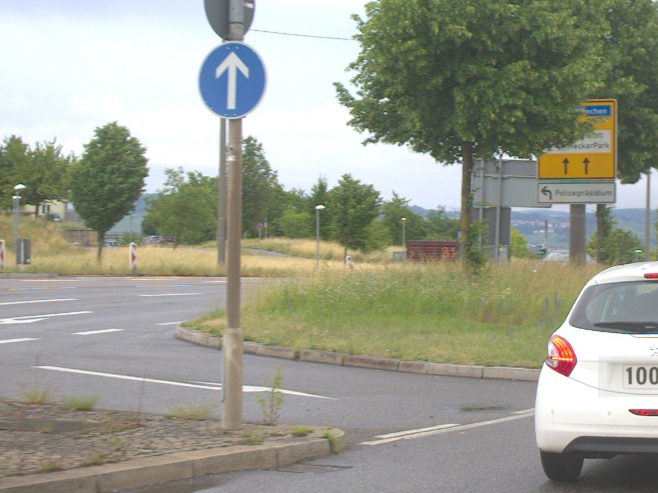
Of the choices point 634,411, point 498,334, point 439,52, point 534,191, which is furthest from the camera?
point 534,191

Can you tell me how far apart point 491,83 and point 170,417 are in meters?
19.9

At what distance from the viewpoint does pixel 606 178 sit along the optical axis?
4100 cm

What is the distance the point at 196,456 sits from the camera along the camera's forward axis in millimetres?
12578

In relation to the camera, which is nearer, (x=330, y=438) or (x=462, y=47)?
(x=330, y=438)

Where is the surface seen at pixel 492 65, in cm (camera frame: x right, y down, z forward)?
(305, -336, 3409)

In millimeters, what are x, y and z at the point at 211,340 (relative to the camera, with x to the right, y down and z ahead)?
(-1751, 1398, 27220)

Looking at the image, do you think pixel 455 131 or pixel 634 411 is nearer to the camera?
pixel 634 411

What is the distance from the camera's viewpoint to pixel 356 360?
23.7 metres

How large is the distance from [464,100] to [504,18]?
251cm

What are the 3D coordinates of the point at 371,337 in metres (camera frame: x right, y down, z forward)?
(0.60, 1.28, 25.61)

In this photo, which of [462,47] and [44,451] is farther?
[462,47]

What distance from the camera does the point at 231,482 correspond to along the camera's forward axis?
12.3 metres

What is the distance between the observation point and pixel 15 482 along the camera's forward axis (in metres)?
11.0

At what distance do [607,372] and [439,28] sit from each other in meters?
23.3

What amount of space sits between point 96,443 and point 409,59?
71.9ft

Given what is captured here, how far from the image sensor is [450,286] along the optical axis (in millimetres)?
33543

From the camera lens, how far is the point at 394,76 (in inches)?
1406

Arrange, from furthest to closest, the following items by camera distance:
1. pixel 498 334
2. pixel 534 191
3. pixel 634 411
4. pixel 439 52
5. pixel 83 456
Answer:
pixel 534 191
pixel 439 52
pixel 498 334
pixel 83 456
pixel 634 411

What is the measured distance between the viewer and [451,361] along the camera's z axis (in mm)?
22837

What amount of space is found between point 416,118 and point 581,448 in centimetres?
2574

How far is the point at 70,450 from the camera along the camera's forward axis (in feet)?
40.8

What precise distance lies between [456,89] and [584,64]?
8.18 ft
